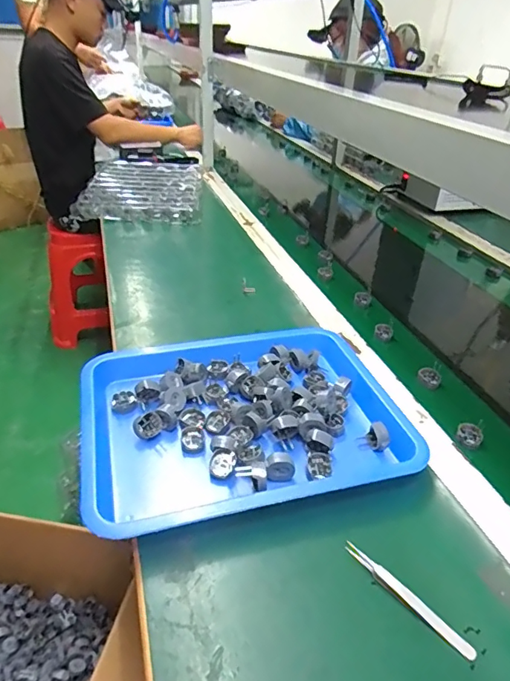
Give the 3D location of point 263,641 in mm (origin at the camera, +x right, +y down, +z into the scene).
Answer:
(6, 216, 345)

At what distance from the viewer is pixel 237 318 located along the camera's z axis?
757 mm

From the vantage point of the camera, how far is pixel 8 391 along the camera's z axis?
5.456 feet

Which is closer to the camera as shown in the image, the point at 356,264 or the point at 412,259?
the point at 412,259

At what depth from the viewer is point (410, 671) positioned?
1.096 ft

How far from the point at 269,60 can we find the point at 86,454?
2.015 meters

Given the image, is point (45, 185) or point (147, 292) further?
point (45, 185)

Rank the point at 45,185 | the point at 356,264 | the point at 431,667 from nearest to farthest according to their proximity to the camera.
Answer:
the point at 431,667
the point at 45,185
the point at 356,264

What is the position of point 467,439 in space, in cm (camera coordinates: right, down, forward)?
(23.7, 11.0, 53.7)

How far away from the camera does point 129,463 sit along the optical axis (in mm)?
489

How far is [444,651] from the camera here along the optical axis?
347 millimetres

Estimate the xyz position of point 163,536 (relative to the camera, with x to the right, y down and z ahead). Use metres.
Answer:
(-0.079, 0.169, 0.414)

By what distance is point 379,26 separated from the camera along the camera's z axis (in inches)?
70.52

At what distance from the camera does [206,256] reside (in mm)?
955

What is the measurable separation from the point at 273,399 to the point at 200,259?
48.3cm

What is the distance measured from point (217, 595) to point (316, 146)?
70.03 inches

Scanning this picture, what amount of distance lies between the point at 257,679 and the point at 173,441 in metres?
0.237

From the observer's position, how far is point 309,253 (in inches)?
40.62

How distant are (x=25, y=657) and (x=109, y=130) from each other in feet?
4.803

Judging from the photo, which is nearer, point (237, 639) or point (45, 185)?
point (237, 639)

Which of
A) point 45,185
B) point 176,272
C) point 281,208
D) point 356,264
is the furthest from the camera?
point 356,264

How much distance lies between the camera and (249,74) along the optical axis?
4.674 ft

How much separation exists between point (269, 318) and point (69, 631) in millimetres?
690
